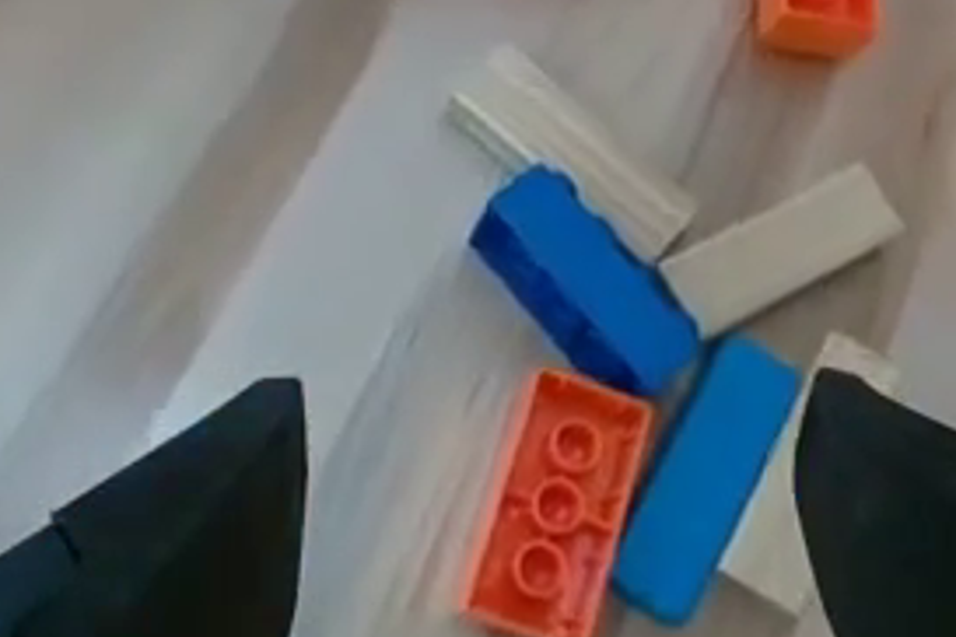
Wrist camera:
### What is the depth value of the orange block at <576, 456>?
29cm

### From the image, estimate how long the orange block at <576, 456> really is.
7cm

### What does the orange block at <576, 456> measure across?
3cm

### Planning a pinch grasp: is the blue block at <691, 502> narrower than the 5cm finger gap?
yes

